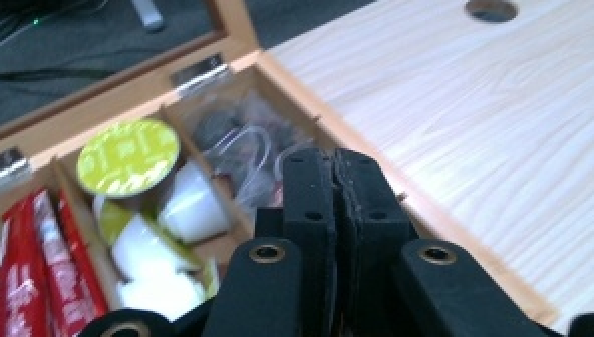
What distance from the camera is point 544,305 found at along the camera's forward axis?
0.18m

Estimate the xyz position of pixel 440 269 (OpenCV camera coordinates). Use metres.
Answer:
(0.023, 0.017, 0.071)

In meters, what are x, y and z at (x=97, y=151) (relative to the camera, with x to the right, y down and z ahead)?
(-0.107, -0.009, 0.230)

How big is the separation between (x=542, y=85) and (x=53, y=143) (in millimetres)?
370

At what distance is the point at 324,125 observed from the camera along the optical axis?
0.820 ft

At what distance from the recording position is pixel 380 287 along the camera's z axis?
0.09 metres

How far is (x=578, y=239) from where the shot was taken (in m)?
0.27

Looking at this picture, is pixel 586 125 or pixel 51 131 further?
pixel 586 125

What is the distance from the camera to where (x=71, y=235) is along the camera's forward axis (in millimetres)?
228

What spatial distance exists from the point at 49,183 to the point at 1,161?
1.11 inches

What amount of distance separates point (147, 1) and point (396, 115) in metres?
1.50

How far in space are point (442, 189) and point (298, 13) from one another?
140.0 cm

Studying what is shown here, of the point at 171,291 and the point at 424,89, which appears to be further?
the point at 424,89

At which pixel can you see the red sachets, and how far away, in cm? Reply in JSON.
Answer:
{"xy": [29, 285], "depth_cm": 19.5}

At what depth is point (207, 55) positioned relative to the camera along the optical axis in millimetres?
289

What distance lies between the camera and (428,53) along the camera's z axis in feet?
1.32

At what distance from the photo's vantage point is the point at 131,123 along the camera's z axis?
0.801 ft

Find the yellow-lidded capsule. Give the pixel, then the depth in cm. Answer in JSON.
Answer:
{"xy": [127, 157], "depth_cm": 22.6}

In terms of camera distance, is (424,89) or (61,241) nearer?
(61,241)
